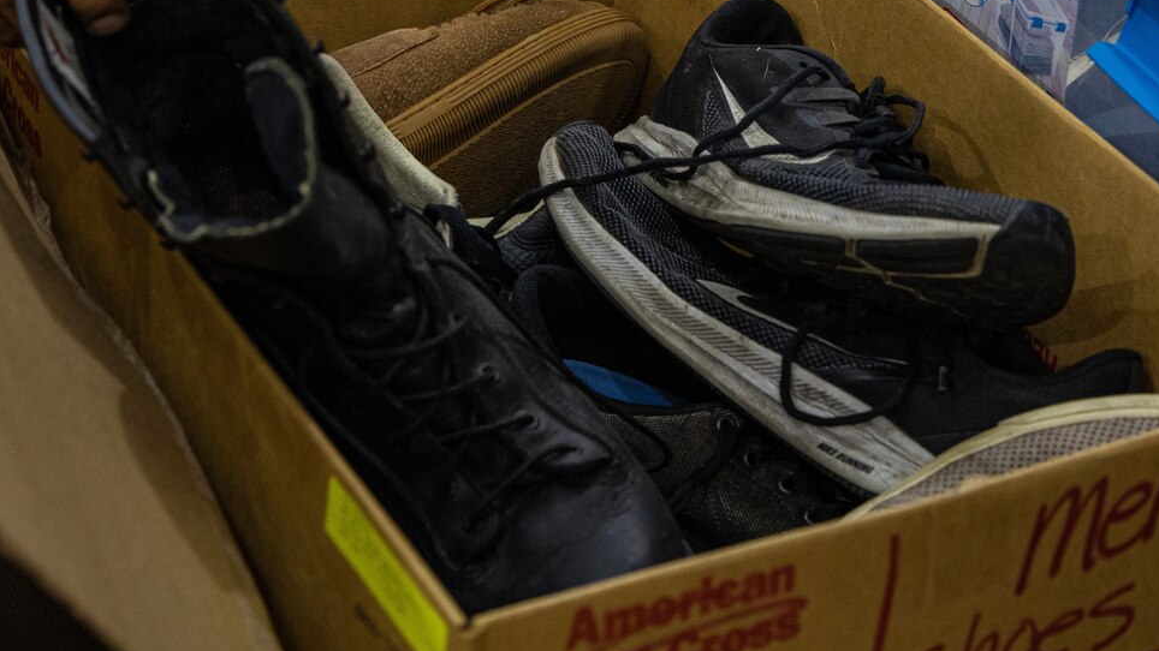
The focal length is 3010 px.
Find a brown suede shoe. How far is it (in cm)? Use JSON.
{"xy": [501, 87], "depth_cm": 140.9}
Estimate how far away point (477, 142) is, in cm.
141.6
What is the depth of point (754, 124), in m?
1.308
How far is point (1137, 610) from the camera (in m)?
1.143
